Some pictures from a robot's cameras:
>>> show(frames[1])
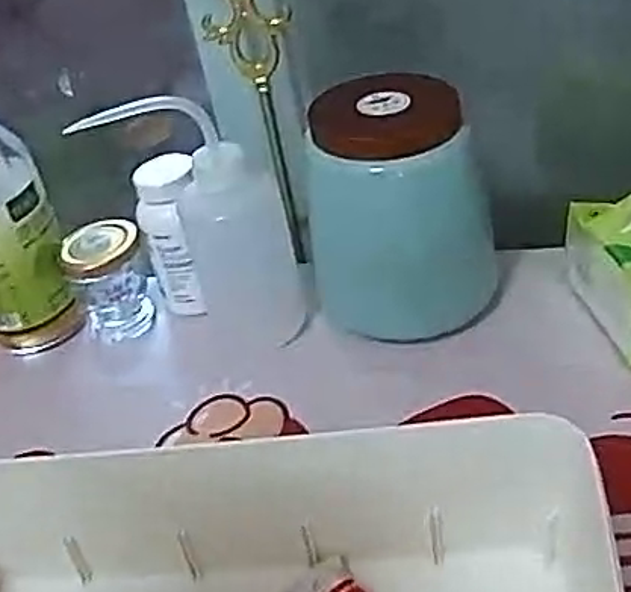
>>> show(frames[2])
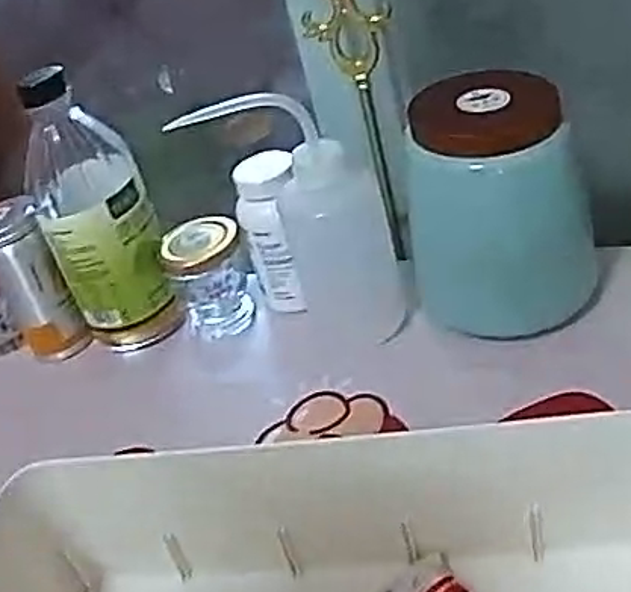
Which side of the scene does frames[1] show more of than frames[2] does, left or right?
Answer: right
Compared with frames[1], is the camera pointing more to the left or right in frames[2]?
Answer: left
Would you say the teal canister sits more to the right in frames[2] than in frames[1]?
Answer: yes
